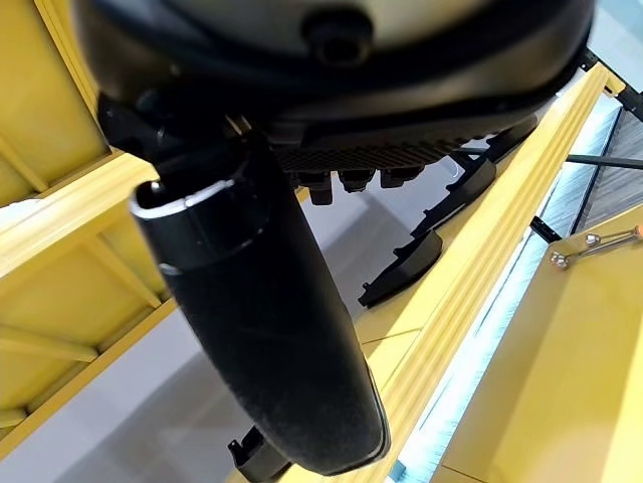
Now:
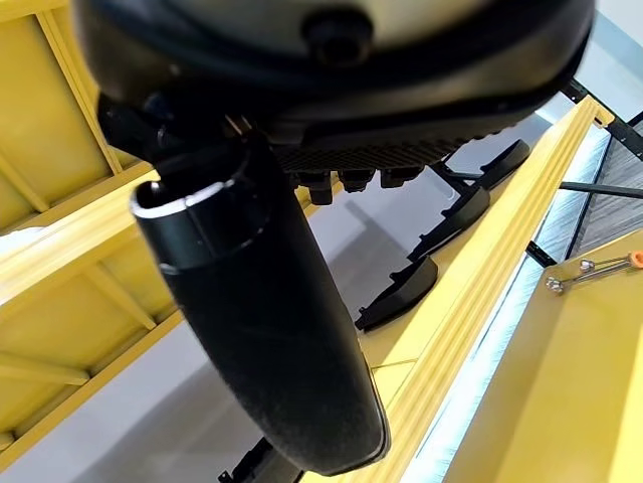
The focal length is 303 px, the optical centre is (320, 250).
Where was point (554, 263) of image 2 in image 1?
[559, 238]
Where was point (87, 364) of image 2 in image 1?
[95, 341]
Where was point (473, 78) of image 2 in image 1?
on the gripper
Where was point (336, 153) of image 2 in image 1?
on the gripper
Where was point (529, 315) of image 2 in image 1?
[533, 291]
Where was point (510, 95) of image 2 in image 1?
on the gripper
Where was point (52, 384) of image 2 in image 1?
[61, 361]
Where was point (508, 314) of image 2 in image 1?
[512, 290]
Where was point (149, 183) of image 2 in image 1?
on the gripper
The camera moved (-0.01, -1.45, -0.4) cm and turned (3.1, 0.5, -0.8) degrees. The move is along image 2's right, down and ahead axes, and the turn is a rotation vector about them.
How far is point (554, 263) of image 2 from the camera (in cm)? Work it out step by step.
Match in image 1: (559, 238)
Lens distortion: small
Corrected for the turn = (559, 238) rotated by (-3.1, -0.5, 0.8) degrees = (555, 258)
Disparity in y = 258 - 263 = -5 px, too small to triangulate
Depth by eye: about 101.7 cm
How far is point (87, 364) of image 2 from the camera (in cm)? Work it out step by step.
Match in image 1: (95, 341)
Lens distortion: small
Corrected for the turn = (95, 341) rotated by (-3.1, -0.5, 0.8) degrees = (85, 357)
Disparity in y = 357 - 364 = -7 px, too small to triangulate
Depth by eye: about 52.1 cm
